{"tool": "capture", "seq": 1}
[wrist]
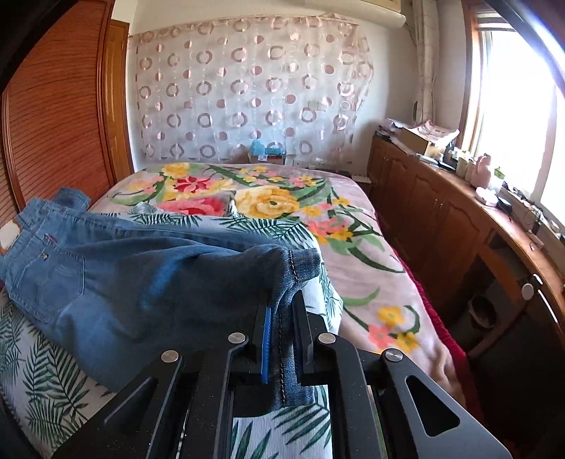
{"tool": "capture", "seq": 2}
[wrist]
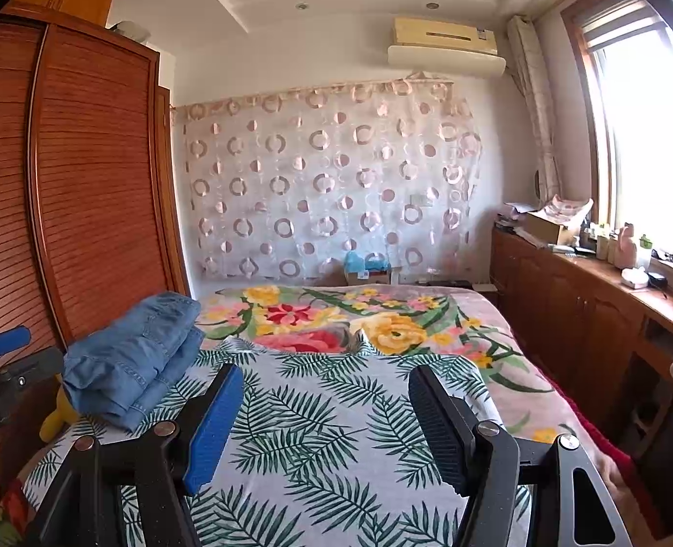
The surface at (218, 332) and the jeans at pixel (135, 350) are 72.4 cm apart.
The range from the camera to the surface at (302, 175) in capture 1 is 127.0 cm.
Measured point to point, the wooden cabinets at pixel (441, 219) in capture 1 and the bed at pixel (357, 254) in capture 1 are 69.6 cm apart.
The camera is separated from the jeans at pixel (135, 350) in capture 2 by 40.5 cm.
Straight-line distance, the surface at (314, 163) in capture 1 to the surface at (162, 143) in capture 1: 153.4 cm.
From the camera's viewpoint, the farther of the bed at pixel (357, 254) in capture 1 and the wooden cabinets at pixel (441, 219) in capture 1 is the wooden cabinets.
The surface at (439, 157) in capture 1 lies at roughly 115.6 cm from the camera.
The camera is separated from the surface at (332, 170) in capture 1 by 196.4 cm.
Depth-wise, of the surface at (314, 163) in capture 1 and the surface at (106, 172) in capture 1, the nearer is the surface at (106, 172) in capture 1.
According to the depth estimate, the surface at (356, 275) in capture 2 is 209.1 cm from the camera.
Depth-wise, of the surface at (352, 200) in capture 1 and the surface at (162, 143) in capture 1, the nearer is the surface at (352, 200) in capture 1.
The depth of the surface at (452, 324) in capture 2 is 116.5 cm.
